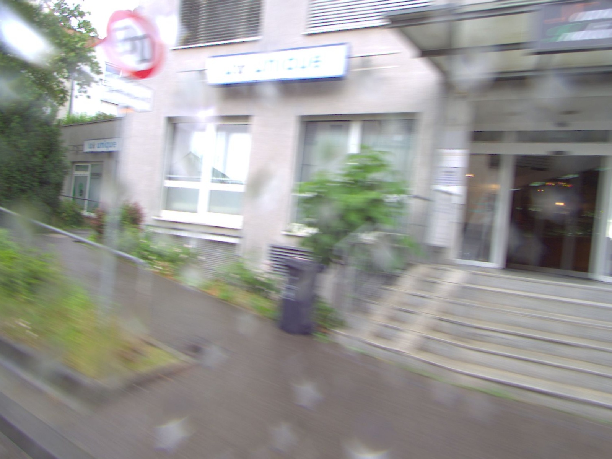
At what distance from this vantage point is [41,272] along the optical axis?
13.5ft

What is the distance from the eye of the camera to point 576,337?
4.09 meters

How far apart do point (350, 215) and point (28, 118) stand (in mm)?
8589

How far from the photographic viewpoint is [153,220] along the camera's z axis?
9.10 metres

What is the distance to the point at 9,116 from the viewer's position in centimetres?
863

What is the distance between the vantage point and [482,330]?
4193mm

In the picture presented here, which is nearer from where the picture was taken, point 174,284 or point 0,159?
point 174,284

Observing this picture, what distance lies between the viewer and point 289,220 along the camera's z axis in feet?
25.8

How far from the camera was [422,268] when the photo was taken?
18.1 feet

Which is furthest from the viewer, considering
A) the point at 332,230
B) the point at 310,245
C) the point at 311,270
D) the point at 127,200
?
the point at 127,200

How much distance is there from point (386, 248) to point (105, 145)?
1581 centimetres

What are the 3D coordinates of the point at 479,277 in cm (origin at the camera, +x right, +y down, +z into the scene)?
(230, 62, 508)

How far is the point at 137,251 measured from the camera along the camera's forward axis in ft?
23.4

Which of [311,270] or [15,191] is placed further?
[15,191]

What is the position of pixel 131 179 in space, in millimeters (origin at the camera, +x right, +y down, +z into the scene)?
(-4360, -1197, 9301)

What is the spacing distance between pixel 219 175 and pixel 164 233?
199cm

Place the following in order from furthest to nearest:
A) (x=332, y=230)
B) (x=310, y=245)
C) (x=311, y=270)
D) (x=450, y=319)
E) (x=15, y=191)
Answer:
(x=15, y=191), (x=310, y=245), (x=332, y=230), (x=311, y=270), (x=450, y=319)

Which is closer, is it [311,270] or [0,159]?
[311,270]

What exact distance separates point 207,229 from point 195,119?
5.00 meters

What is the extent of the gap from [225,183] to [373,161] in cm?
433

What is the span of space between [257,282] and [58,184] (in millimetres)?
7305

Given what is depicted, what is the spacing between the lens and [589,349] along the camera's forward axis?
12.6 feet

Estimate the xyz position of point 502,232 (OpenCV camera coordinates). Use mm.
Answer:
(3801, 64, 7470)
